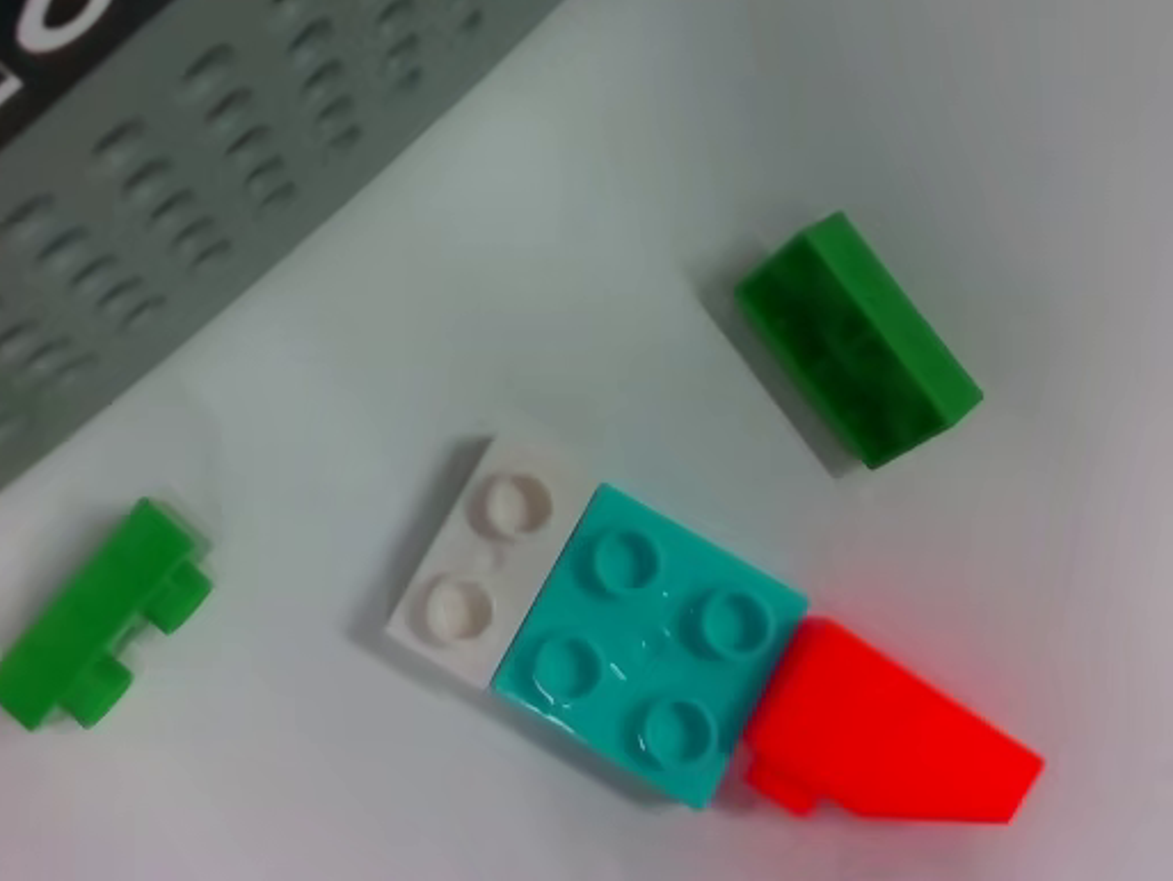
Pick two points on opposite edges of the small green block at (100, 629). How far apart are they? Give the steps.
Physical size: about 3.2 cm
Edges: (21, 722), (188, 528)
Apparent size = sqrt((188 - 21)^2 + (722 - 528)^2) = 256 px
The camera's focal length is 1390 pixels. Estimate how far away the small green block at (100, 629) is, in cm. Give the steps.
Distance = focal length * physical size / apparent size = 1390 * 3.2 / 256 = 17.4 cm
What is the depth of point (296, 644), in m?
0.19
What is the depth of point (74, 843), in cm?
18.7
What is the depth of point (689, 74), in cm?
20.2
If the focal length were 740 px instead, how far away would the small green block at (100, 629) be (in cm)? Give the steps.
Distance = focal length * physical size / apparent size = 740 * 3.2 / 256 = 9.2 cm
